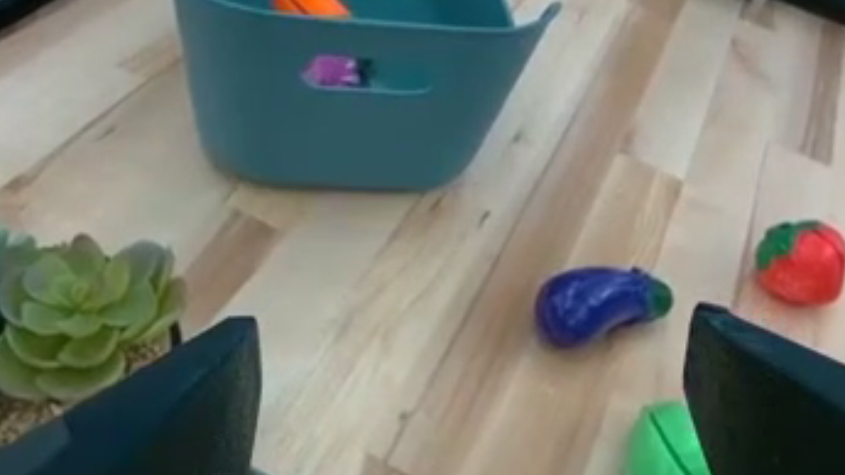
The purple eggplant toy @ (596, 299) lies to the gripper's right.
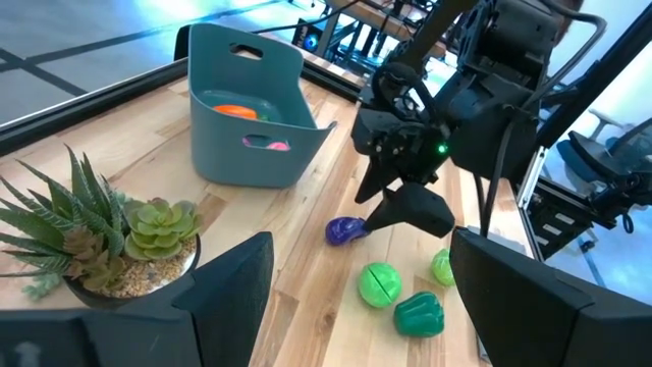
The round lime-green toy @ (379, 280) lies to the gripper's right.
